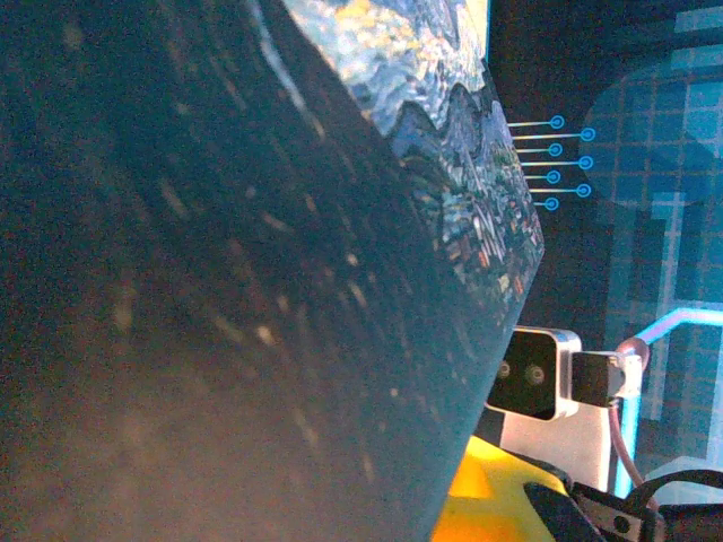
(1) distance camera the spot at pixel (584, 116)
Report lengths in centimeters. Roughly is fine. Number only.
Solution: 58
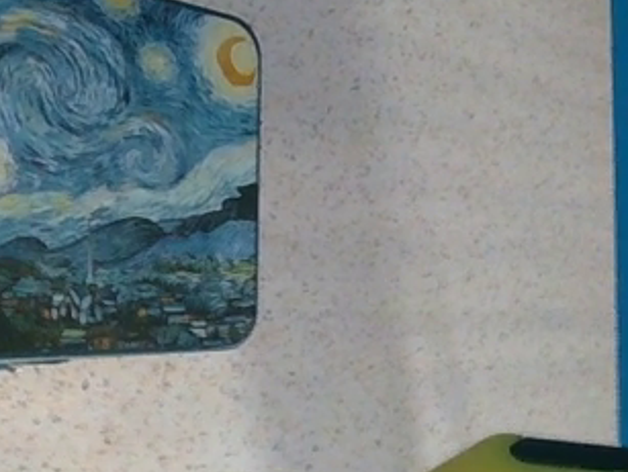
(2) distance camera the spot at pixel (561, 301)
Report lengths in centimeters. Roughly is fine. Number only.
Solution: 61
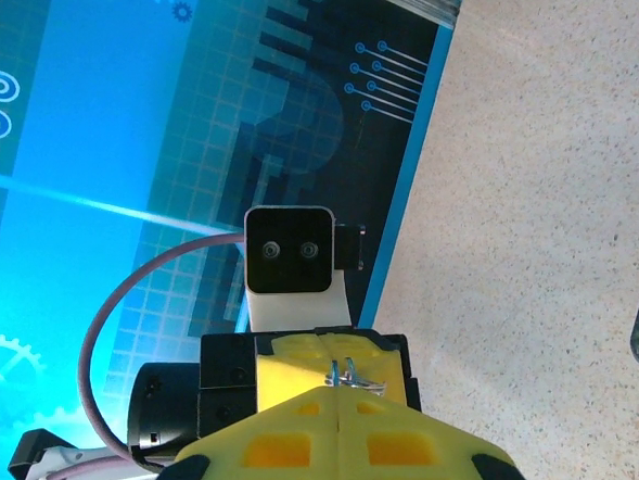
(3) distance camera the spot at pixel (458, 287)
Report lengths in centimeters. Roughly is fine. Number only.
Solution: 53
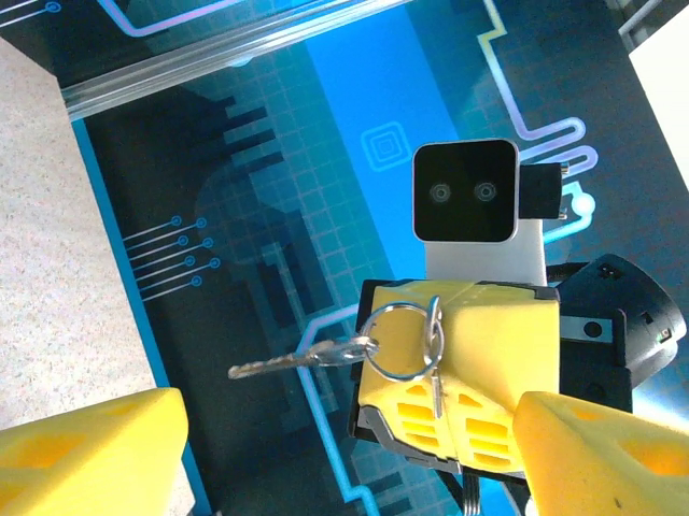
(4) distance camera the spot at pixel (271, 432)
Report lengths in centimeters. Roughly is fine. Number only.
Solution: 69
